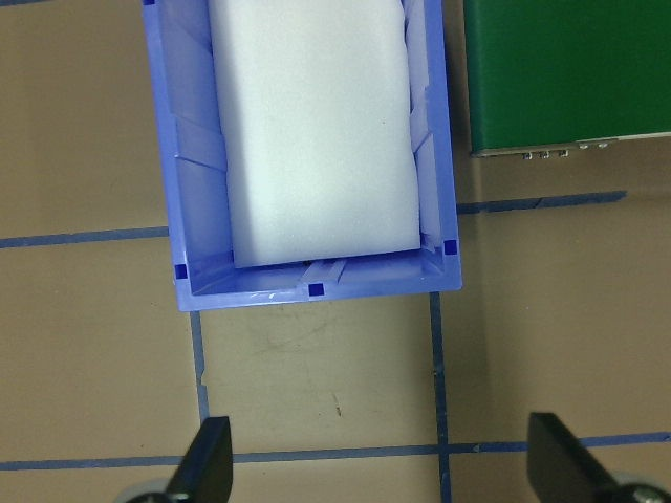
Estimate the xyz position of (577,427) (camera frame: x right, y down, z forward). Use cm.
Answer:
(23.1, 17.0, 47.0)

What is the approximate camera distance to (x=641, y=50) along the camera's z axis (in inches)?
14.72

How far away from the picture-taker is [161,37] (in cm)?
33.2

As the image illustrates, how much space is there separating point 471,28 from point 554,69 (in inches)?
2.85

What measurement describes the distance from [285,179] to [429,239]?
13.8cm

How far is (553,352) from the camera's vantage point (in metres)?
0.47

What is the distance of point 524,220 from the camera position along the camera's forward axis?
0.46 metres

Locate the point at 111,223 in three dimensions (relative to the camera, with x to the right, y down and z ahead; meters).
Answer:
(-0.228, -0.028, 0.485)

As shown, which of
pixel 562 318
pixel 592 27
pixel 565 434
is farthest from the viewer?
pixel 562 318

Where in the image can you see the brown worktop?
[94, 357]

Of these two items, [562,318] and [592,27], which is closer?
[592,27]

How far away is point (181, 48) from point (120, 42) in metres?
0.15

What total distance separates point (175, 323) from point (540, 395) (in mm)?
367

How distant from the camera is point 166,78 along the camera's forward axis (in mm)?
334

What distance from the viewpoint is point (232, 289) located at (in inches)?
14.17

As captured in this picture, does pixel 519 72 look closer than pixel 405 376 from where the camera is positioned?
Yes

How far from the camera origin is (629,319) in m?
0.46

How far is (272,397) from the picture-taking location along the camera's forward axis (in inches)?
19.22
